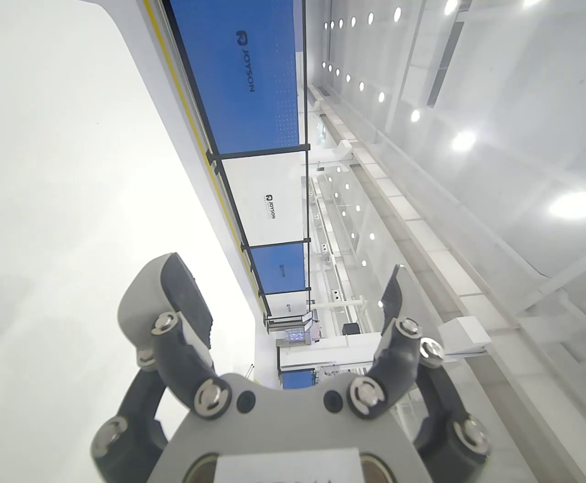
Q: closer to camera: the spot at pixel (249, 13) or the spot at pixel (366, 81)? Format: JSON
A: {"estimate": "spot at pixel (249, 13)"}
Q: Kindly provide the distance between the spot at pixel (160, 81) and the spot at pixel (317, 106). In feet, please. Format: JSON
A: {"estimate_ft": 20.5}
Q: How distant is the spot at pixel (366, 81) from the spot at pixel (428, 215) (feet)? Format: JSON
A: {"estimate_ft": 12.1}
